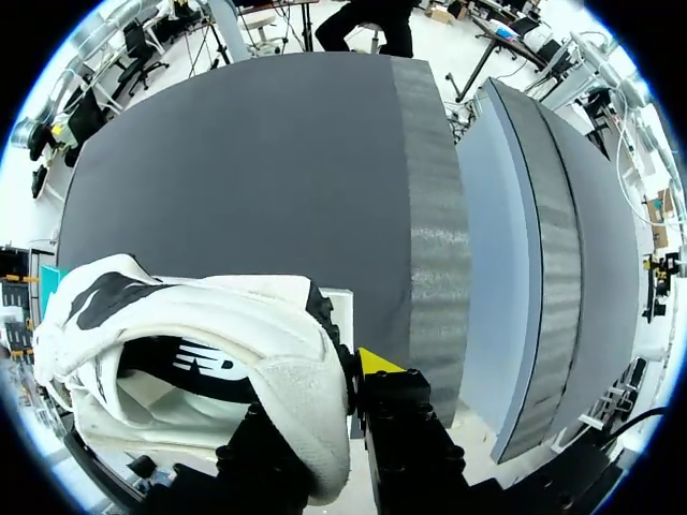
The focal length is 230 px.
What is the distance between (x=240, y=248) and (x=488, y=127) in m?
0.725

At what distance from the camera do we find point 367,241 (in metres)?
0.390

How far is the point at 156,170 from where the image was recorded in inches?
15.98

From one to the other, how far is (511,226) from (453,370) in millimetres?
343

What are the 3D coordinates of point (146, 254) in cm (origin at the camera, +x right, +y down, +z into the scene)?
(-45.5, -2.0, 38.4)

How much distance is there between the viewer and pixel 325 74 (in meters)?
0.437

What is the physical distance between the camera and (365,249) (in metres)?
0.388

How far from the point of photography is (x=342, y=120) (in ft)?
1.371

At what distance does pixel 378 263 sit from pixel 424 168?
0.716ft

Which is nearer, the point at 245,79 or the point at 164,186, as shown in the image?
the point at 164,186

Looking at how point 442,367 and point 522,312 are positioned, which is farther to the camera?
point 522,312

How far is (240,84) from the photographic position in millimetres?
434

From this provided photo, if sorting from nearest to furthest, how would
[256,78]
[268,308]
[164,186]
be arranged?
[268,308] < [164,186] < [256,78]

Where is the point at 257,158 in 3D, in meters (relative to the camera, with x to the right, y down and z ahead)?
(-0.173, -0.215, 0.406)

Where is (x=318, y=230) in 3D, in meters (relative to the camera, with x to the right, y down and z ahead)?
(-0.040, -0.057, 0.391)

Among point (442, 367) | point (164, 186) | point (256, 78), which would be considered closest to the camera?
point (442, 367)

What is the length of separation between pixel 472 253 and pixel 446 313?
0.431 ft

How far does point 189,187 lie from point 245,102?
255mm

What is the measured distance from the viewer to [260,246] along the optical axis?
1.271 feet

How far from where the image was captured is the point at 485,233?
40.9 cm

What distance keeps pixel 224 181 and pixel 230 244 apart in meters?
0.136

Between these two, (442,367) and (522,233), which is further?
(522,233)

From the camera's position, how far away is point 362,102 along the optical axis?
425mm
